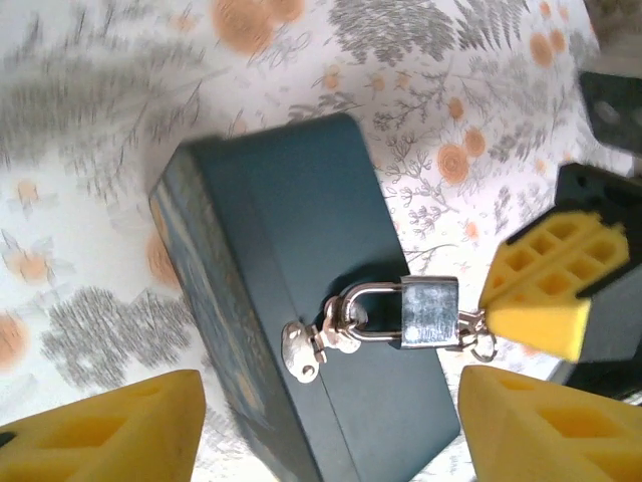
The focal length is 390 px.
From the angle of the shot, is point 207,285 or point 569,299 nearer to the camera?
point 569,299

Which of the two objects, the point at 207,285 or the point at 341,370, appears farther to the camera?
the point at 207,285

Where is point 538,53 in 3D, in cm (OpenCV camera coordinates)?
(25.1, -22.0, 45.3)

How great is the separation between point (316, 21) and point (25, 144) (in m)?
0.224

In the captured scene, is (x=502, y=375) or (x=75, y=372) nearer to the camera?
(x=502, y=375)

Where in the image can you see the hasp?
[304, 353]

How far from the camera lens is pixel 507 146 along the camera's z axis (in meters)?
0.414

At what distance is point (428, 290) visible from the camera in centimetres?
15.3

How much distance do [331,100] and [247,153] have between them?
19.2 centimetres

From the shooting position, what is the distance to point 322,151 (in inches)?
6.25

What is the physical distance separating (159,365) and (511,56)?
0.458m

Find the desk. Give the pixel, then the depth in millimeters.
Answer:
(101, 121), 234 millimeters

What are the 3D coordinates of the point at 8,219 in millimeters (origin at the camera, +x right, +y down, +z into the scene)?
(-171, -12, 210)

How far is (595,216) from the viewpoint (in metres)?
0.169

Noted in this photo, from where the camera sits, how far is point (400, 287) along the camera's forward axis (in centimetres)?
15.4

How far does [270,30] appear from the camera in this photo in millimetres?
292

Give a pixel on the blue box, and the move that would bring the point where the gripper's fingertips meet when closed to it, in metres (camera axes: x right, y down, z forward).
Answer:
[291,262], offset (-0.014, -0.027, 0.053)

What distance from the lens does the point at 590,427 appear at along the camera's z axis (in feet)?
0.229

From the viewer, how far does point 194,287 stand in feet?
0.686

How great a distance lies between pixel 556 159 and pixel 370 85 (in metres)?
0.264
